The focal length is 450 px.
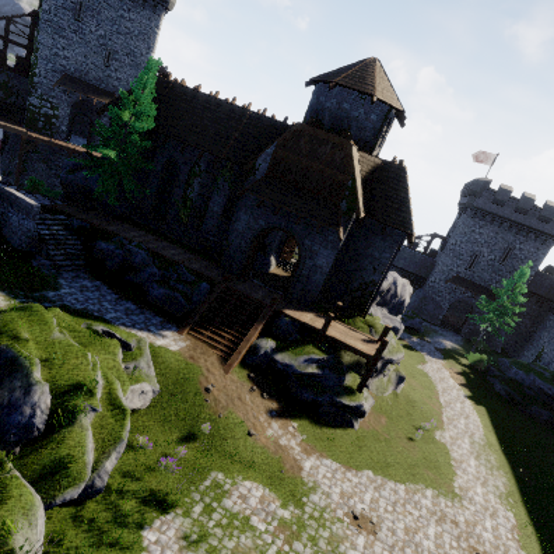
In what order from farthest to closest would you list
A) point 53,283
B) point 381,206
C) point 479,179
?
1. point 479,179
2. point 381,206
3. point 53,283

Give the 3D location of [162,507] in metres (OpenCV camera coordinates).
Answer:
(-3.74, 7.55, 13.51)

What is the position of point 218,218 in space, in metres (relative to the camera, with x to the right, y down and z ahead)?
(-3.96, -3.67, 30.15)

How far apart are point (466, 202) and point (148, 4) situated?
3947 centimetres

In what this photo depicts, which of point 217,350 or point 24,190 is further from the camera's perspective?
point 24,190

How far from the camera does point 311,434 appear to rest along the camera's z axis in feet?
69.0

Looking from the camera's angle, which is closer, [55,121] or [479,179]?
[55,121]

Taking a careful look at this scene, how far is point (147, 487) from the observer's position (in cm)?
1394

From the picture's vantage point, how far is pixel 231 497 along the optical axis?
15.0 m

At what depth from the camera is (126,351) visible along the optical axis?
1759 cm

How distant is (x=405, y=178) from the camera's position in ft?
92.7

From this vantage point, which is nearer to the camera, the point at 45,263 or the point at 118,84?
the point at 45,263

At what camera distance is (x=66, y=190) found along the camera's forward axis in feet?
95.4

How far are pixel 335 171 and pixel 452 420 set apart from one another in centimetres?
1808

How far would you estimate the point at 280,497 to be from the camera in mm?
16070

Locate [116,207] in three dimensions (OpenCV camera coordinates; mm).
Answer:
(-10404, -4337, 28842)

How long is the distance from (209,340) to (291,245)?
1730 cm

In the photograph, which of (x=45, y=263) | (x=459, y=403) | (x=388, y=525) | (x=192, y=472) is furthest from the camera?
(x=459, y=403)

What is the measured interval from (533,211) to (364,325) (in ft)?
120

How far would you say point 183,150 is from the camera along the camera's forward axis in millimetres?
29938

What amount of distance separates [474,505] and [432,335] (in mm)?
31664

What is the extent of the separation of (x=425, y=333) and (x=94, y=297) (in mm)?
38909

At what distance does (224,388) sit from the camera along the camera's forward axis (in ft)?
64.1
